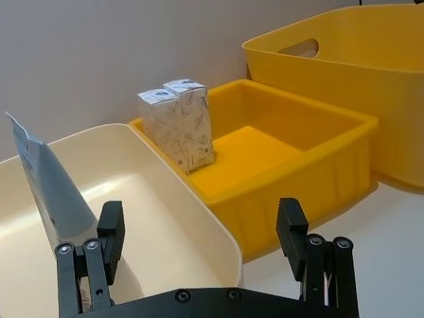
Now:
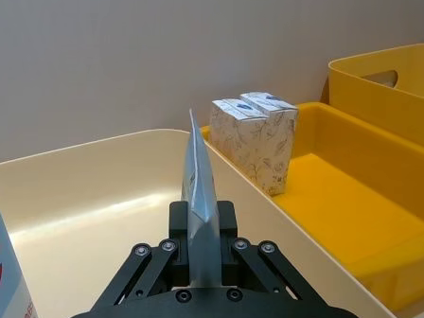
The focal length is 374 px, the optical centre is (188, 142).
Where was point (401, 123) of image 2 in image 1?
[295, 82]
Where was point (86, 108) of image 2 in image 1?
[32, 118]
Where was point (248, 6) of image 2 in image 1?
[154, 8]
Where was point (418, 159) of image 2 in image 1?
[310, 110]
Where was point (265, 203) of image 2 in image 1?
[162, 165]
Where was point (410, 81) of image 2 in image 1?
[329, 47]
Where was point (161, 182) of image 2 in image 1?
[111, 171]
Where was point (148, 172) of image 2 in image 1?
[97, 164]
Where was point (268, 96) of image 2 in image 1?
[185, 81]
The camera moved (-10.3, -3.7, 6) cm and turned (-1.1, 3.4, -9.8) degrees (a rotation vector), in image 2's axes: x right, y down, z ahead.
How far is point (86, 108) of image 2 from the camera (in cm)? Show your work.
Same point in image 1: (32, 118)
Lens distortion: small
Corrected for the turn = (32, 118) rotated by (1.1, -3.4, 9.8) degrees = (12, 81)
Parallax in x = 12 - 86 = -74 px
Pixels from centre = 12 - 188 = -176 px
Depth = (focal length * move right - pixels from centre * move ahead) / parallax = (374 * (-10.3) - (-176) * 6) / (-74) = (-3852.2 - (-1056)) / (-74) = -2796.2 / (-74) = 37.8 cm
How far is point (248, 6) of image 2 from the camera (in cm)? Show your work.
Same point in image 1: (154, 8)
Lens distortion: small
Corrected for the turn = (154, 8) rotated by (1.1, -3.4, 9.8) degrees = (156, -7)
Parallax in x = 156 - 248 = -92 px
Pixels from centre = 156 - 188 = -32 px
Depth = (focal length * move right - pixels from centre * move ahead) / parallax = (374 * (-10.3) - (-32) * 6) / (-92) = (-3852.2 - (-192)) / (-92) = -3660.2 / (-92) = 39.8 cm
